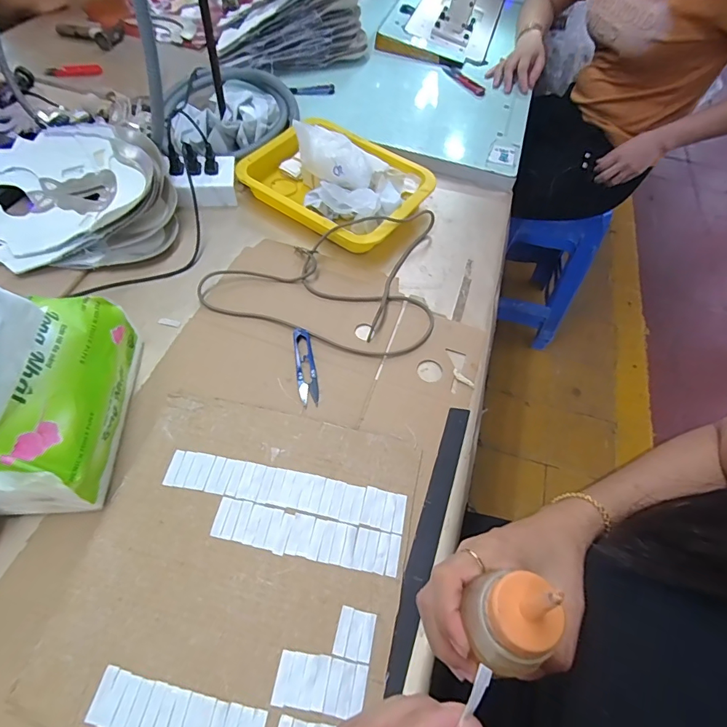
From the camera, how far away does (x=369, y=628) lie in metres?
0.368

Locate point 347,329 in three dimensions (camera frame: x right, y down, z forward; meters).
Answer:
(-0.020, -0.042, 0.541)

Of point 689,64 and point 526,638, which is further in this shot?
point 689,64

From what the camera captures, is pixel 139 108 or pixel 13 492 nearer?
pixel 13 492

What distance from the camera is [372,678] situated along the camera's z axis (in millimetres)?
351

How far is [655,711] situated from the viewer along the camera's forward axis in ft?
0.667

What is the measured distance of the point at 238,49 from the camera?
77.6 centimetres

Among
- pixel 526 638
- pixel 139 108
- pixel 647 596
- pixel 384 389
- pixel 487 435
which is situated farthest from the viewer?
pixel 487 435

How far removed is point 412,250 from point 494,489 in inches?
32.14

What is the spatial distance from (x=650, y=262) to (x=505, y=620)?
1924 millimetres

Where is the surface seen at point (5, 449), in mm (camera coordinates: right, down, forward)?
(-278, 67, 337)

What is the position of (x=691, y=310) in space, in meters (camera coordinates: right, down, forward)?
(1.206, -0.193, 1.595)

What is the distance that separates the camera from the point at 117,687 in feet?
1.107

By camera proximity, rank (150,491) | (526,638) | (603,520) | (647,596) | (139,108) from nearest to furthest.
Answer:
1. (526,638)
2. (647,596)
3. (603,520)
4. (150,491)
5. (139,108)

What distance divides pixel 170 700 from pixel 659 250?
2.080 metres

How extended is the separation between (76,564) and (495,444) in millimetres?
1072

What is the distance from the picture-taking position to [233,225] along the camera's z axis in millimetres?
624

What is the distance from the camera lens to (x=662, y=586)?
21.8cm

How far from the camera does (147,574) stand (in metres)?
0.383

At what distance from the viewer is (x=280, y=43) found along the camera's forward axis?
757 mm

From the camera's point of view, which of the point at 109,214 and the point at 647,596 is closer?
the point at 647,596

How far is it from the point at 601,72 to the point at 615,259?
0.968m

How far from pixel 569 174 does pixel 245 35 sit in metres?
0.701
